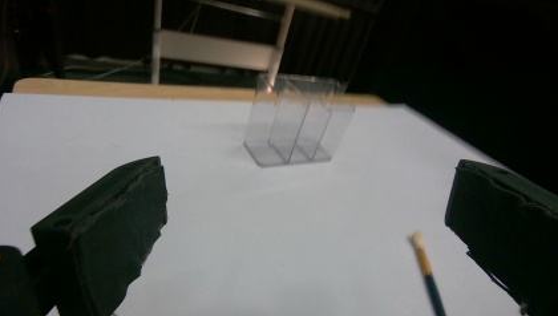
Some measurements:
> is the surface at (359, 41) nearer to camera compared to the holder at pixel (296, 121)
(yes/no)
No
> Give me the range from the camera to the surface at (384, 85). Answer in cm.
161.0 cm
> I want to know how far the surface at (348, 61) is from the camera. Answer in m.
2.703 m
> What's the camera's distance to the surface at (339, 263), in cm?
27.8 cm
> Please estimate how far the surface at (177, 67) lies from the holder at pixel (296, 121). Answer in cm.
202.9 cm
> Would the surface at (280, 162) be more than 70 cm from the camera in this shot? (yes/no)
No
